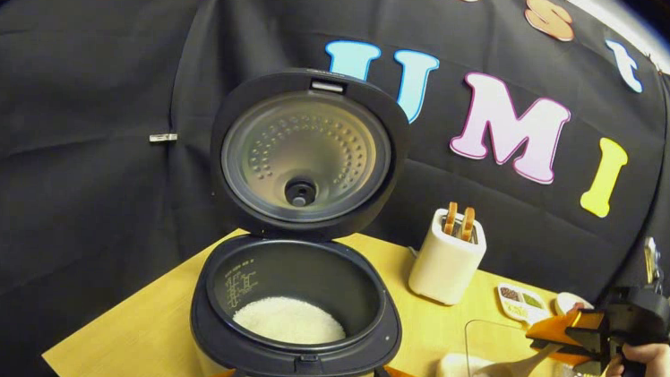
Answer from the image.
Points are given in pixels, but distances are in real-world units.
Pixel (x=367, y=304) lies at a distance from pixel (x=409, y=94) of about 27.2 in.
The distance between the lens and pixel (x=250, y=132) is 12.3 in.
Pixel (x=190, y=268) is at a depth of 20.3 in.
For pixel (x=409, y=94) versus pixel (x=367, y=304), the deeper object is pixel (x=409, y=94).
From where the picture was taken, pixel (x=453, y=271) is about 20.2 in away.
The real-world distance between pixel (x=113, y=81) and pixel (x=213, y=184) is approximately 26.3 in.
